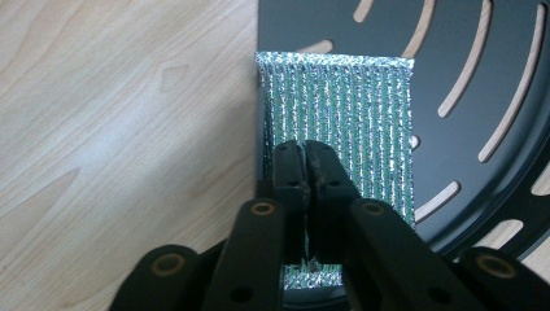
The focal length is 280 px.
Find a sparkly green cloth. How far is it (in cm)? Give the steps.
Position in the image: (336, 96)
Edge pixels: (265, 138), (409, 138)
Size in pixels = 409 - 265 = 144 px
Actual size ≈ 7.8 cm
Distance from the camera = focal length × actual size / size in pixels = 280 × 7.8 / 144 = 15.2 cm
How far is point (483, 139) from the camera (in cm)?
18.2
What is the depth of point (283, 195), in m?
0.080
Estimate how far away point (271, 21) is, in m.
0.169
